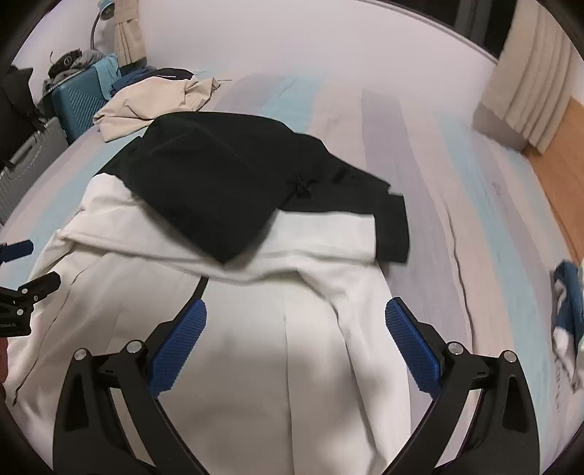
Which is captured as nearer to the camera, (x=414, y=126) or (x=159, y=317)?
(x=159, y=317)

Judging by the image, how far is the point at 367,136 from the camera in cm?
53.8

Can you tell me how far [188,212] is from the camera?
23.6cm

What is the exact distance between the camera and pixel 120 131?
0.46m

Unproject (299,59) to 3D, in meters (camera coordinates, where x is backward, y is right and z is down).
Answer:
(-0.669, 0.003, -0.693)

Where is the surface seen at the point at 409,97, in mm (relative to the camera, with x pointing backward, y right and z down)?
(-696, 450, -565)

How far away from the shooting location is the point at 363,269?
0.878 feet

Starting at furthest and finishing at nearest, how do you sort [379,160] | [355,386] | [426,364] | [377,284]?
[379,160] > [377,284] > [355,386] > [426,364]

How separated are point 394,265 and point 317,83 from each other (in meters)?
0.70

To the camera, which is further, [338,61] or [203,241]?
[338,61]

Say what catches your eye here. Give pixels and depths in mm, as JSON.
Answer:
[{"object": "bed", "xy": [456, 205], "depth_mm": 444}, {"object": "jacket", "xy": [256, 365], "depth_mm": 223}]

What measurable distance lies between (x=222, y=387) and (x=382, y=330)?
0.637 ft

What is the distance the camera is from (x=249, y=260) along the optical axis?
0.853 feet

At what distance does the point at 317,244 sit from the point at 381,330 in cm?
12.8

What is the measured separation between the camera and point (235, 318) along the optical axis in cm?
25.6

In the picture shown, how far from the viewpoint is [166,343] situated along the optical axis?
0.07 metres

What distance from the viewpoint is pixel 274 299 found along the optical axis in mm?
278

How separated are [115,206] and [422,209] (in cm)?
57.5
